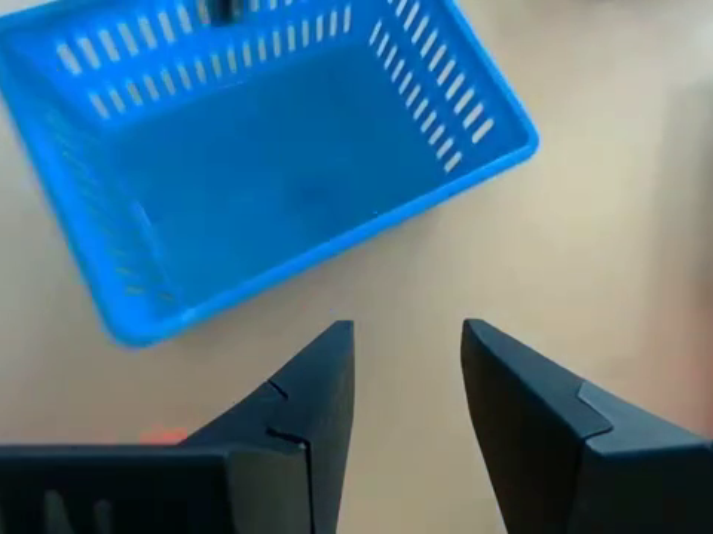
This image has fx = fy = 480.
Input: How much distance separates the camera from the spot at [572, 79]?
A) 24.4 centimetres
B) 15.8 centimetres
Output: A) 24.4 centimetres
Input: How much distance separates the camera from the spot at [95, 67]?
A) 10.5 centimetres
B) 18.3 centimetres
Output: B) 18.3 centimetres
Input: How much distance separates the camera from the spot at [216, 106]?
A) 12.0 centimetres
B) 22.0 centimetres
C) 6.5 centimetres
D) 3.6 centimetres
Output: B) 22.0 centimetres
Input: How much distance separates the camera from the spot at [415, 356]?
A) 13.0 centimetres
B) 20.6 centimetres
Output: B) 20.6 centimetres
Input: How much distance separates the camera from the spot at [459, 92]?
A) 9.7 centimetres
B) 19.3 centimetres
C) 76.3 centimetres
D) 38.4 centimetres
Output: B) 19.3 centimetres
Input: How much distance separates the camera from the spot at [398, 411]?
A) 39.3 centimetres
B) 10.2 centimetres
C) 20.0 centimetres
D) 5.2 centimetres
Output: C) 20.0 centimetres
